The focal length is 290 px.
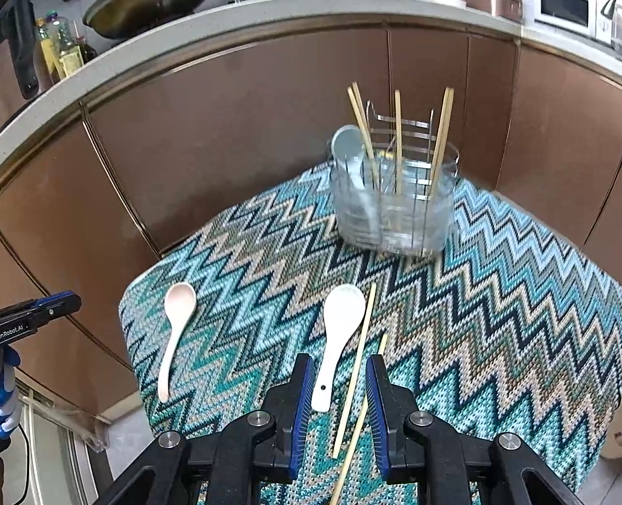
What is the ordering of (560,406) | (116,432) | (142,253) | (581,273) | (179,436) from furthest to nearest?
(116,432)
(142,253)
(581,273)
(560,406)
(179,436)

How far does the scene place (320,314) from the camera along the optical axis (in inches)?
12.42

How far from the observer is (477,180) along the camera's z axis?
0.950 meters

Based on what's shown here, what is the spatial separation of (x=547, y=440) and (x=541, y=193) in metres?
1.026

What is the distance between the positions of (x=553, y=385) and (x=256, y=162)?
56.3 cm

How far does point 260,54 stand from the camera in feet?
1.323

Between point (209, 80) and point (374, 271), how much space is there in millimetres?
390

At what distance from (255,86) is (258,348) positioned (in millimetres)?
411

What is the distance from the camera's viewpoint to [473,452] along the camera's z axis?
54 millimetres

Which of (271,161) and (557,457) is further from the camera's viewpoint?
(271,161)

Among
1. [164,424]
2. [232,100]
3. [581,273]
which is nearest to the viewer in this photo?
[164,424]

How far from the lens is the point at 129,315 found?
365mm

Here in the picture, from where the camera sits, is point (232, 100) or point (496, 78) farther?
point (496, 78)

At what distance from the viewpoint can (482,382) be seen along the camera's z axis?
0.730 feet

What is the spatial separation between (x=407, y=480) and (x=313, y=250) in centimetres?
34.3

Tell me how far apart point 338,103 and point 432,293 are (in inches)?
16.50

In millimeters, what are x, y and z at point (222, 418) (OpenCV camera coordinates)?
(-91, 159, 245)

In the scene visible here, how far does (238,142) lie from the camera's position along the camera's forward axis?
485 millimetres

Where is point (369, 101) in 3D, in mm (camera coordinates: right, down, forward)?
(114, -326, 557)

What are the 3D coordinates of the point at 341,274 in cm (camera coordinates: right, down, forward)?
(3.7, 2.6, 35.2)

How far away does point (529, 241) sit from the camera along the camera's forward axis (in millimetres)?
340

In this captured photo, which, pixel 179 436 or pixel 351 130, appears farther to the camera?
pixel 351 130

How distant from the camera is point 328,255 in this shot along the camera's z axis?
1.242ft
